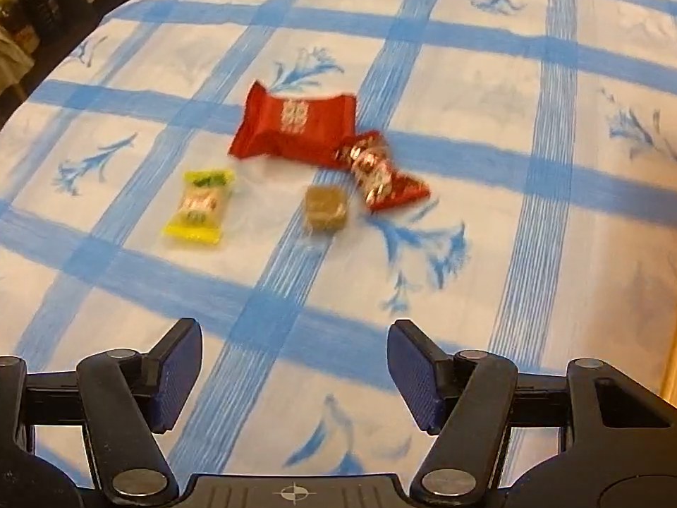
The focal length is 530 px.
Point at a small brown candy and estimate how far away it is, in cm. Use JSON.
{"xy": [327, 207], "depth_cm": 26.4}
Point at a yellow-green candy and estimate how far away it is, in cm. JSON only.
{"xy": [199, 205], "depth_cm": 28.2}
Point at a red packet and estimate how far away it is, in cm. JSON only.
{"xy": [290, 129], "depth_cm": 28.6}
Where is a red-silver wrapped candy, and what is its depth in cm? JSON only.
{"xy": [380, 178], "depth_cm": 26.5}
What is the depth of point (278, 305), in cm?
24.8
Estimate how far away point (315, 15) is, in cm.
39.9
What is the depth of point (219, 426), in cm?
21.5
